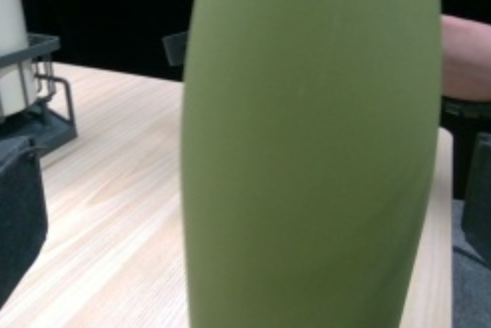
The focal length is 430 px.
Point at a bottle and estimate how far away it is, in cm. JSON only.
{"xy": [310, 117], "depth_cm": 8.5}
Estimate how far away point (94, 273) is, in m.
0.27
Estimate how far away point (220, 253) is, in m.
0.10
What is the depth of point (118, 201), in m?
0.34
